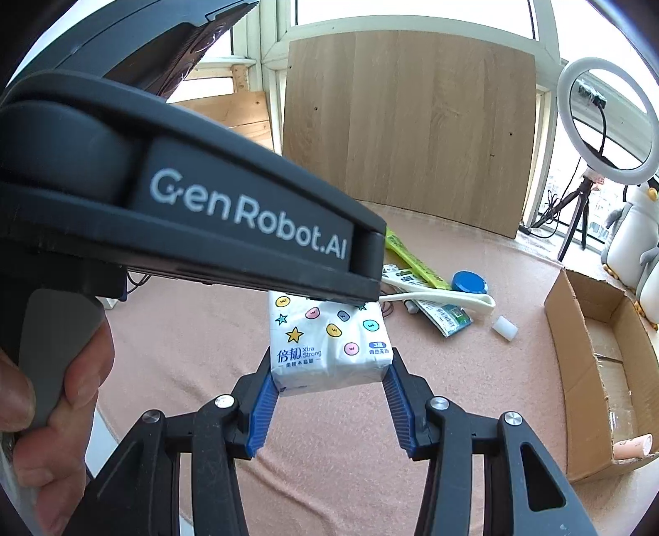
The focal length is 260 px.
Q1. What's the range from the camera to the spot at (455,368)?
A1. roughly 0.210 m

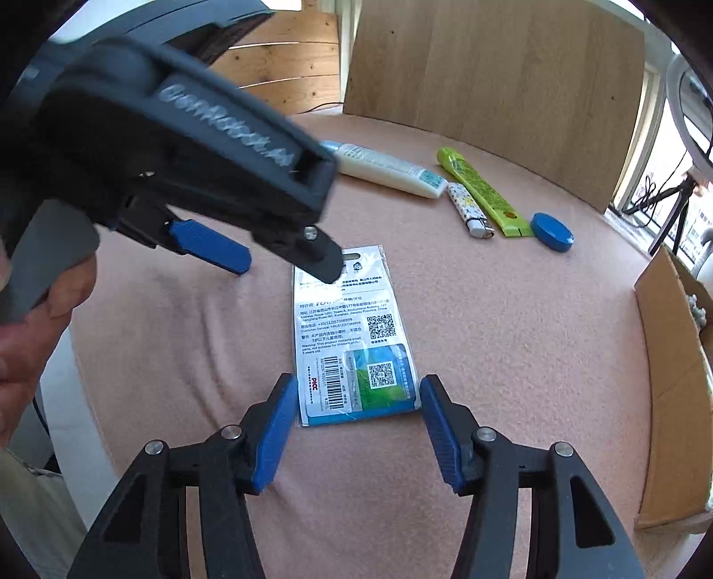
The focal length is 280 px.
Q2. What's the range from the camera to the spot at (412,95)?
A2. roughly 0.399 m

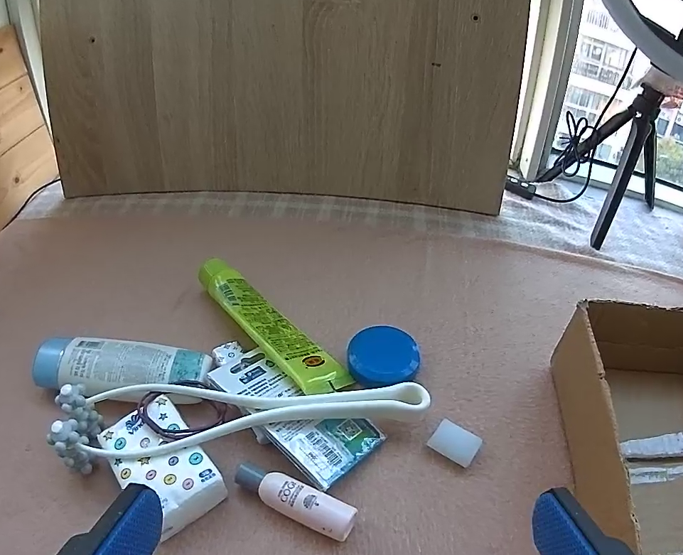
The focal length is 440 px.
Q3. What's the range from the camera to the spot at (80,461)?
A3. roughly 0.220 m

